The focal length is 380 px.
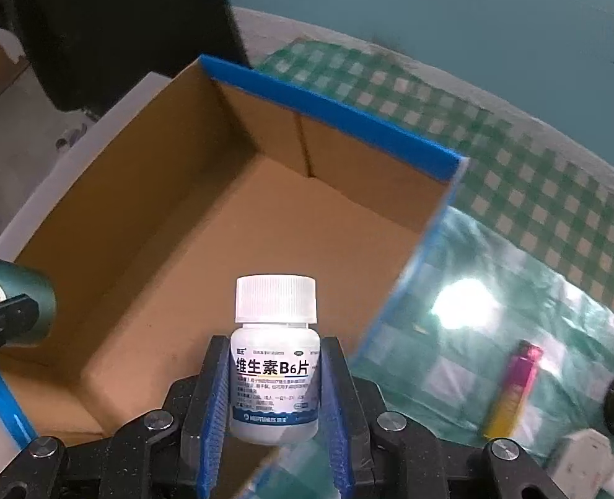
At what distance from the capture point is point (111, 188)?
0.27m

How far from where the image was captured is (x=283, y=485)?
237 mm

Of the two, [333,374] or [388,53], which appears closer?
[333,374]

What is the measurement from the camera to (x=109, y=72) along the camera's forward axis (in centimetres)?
82.2

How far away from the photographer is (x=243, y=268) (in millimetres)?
312

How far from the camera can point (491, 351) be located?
0.26m

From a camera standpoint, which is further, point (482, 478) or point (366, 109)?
point (366, 109)

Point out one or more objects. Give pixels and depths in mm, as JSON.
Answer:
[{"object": "checked worktop", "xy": [568, 286], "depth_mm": 267}, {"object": "upright white pill bottle", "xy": [275, 357], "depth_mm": 100}]

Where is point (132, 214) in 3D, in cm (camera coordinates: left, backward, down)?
(15.0, -30.4, -3.0)

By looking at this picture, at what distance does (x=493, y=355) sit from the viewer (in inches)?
10.14

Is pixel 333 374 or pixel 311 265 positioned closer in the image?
pixel 333 374

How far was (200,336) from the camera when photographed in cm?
29.1

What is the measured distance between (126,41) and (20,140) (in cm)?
132.1

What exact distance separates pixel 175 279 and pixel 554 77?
0.74 metres

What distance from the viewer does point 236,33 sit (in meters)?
1.08

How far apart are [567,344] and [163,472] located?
0.31 meters

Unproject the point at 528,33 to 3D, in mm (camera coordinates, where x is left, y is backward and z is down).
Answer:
(-416, -534, -391)

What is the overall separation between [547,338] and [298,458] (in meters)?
0.21
